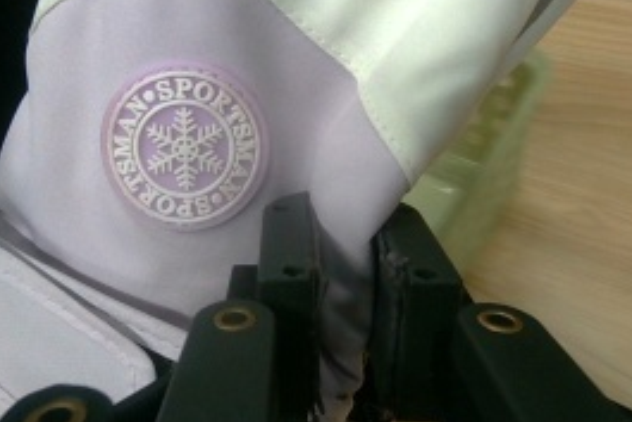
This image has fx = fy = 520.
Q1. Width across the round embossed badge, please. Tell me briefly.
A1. 2.8 centimetres

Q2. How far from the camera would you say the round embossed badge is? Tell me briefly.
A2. I'd say 9.2 centimetres.

